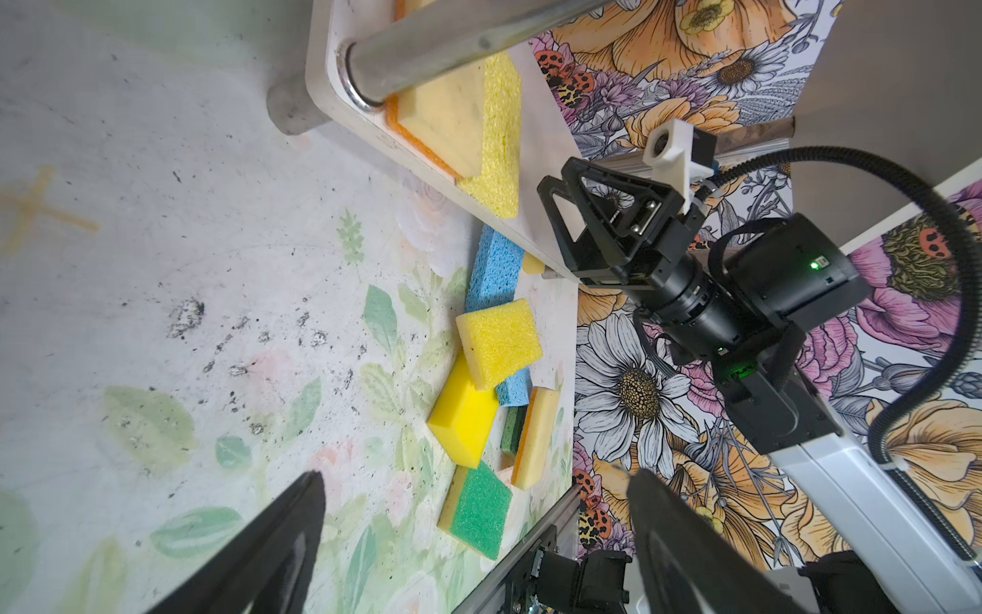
how far left right up down to get on the pale yellow sponge at <492, 188>
(in centimetres)
Right 0.9cm, then up 3.9cm.
if the hand moves 44cm straight ahead, does it still fall short of the thick yellow sponge at <499, 337>
True or false?
False.
How far ahead of the fingertips is the pale yellow sponge at <492, 188>, measured along the gripper's pointing direction? (in centimetres)
20.3cm.
How much lateral travel brings the tool tip in line with the thick yellow sponge at <499, 337>? (in centimetres)
Right 1.9cm.
